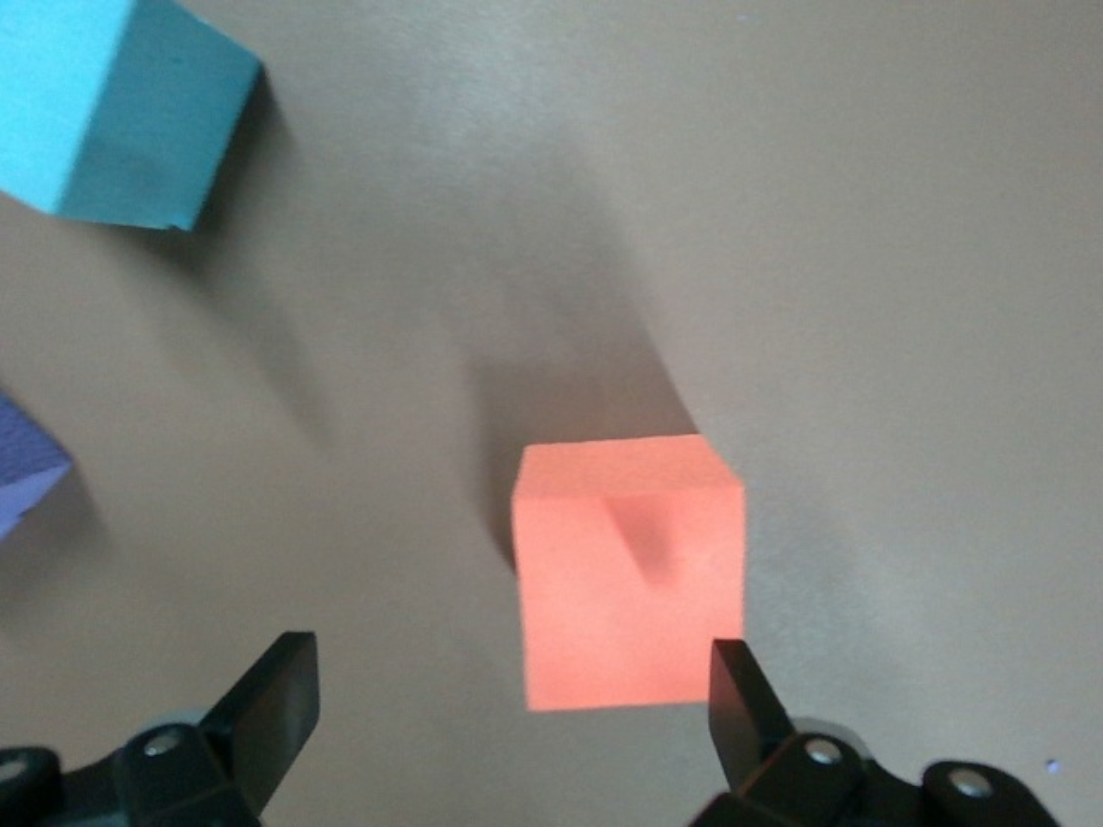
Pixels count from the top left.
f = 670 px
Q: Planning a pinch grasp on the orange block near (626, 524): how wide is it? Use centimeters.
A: Best guess: 5.9 centimeters.
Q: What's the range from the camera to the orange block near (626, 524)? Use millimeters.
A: Its depth is about 172 millimeters.
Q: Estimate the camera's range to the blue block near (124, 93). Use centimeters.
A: Depth: 16.1 centimeters.
